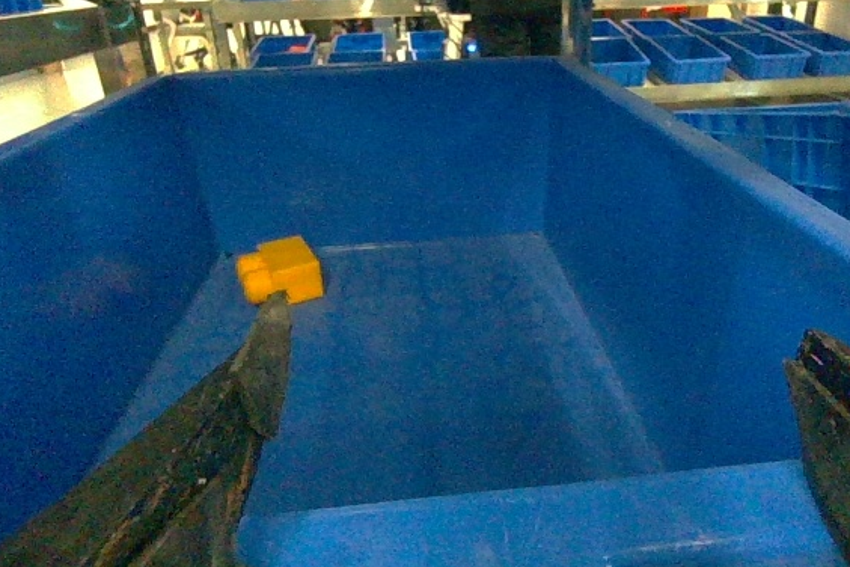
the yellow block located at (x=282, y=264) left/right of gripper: Left.
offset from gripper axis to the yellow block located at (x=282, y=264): 6.5 in to the left, then 8.0 in down.
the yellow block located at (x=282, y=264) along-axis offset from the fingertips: 13.1 in.
